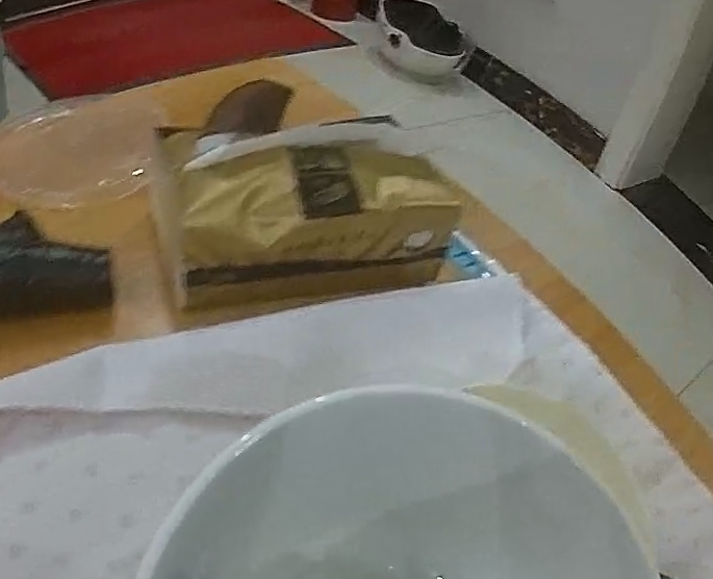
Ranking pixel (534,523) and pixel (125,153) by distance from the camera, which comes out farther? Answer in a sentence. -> It would be pixel (125,153).
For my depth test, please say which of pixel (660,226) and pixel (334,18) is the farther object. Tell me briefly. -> Pixel (334,18), I'd say.
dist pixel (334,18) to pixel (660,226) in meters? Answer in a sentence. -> My estimate is 1.01 m.
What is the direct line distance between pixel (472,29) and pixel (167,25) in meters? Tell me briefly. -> Roughly 0.77 m.
